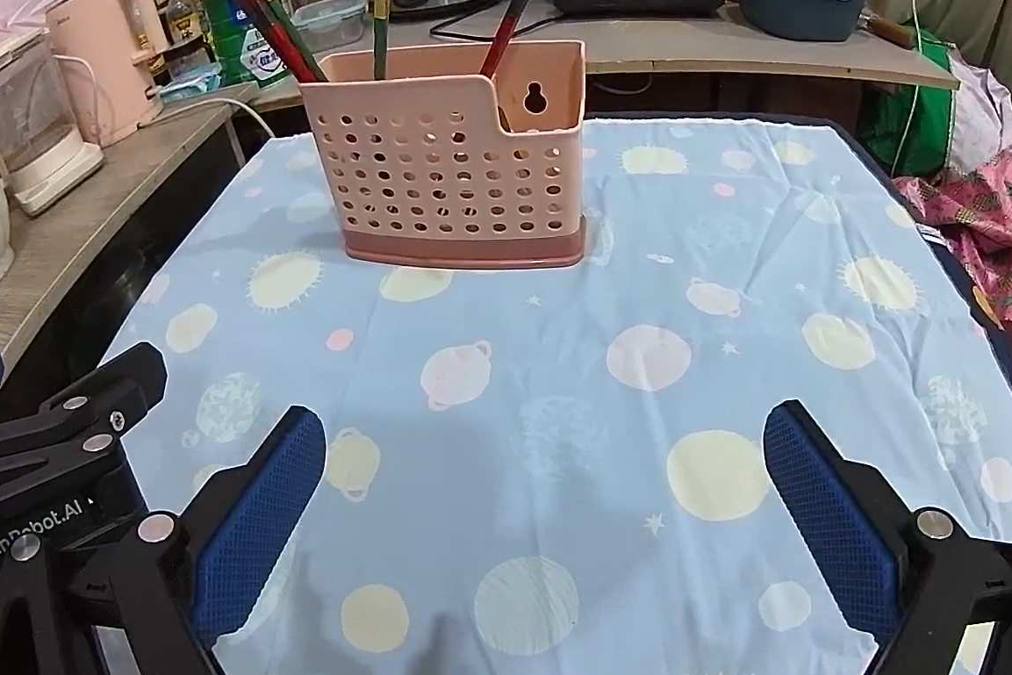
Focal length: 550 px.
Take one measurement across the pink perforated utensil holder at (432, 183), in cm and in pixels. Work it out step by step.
Real span ≈ 16.0 cm
Edges: (442, 45), (442, 267)
Apparent span = 267 - 45 = 222 px
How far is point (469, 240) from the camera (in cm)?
38.2
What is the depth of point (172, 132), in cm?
58.7
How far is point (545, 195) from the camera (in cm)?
35.8
